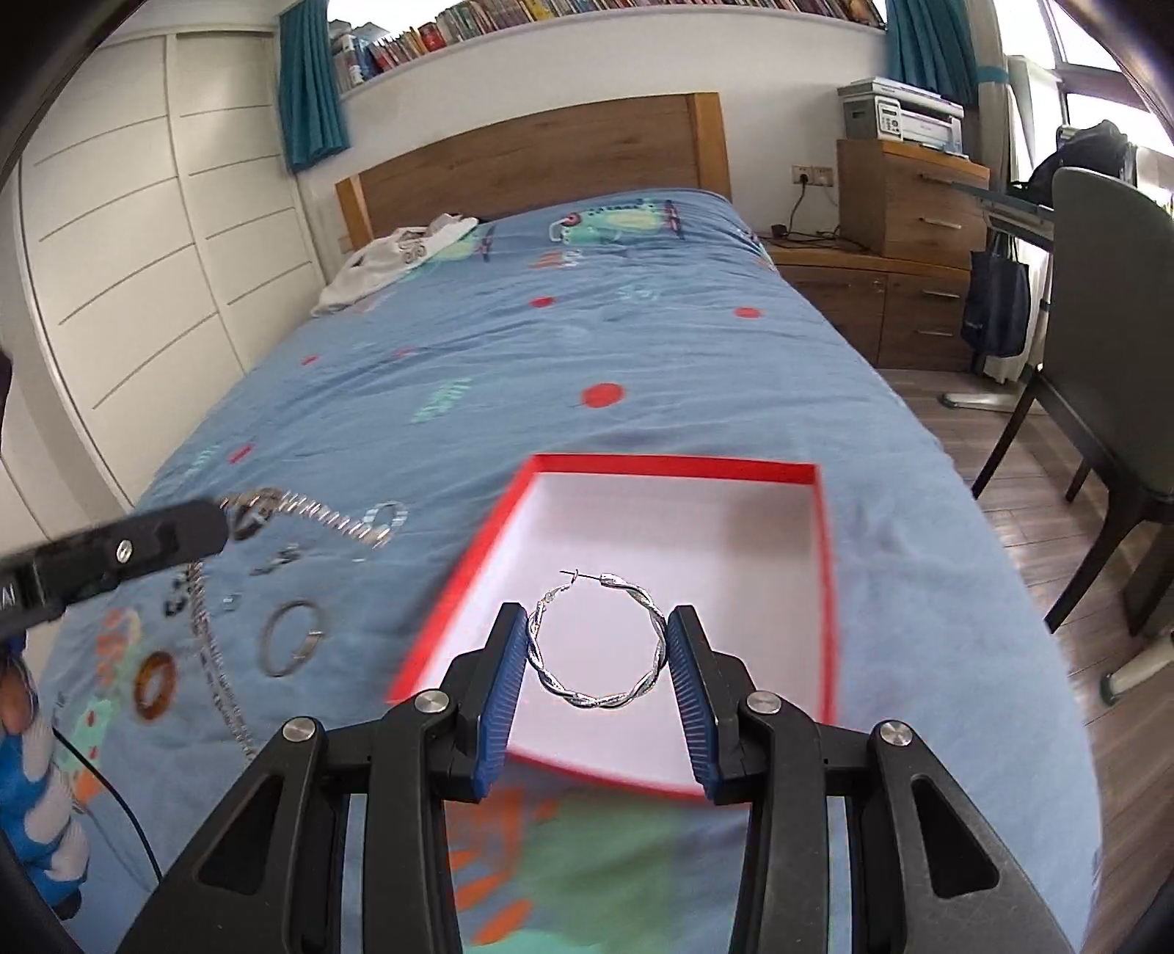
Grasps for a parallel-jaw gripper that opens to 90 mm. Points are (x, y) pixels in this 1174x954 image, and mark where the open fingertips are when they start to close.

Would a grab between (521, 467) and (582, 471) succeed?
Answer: No

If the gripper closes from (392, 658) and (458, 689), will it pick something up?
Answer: No

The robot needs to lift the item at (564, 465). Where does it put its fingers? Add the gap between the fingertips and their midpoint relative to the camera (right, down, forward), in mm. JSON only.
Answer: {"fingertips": [[484, 519], [547, 530]], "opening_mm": 53, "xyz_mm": [-59, 17, 315]}

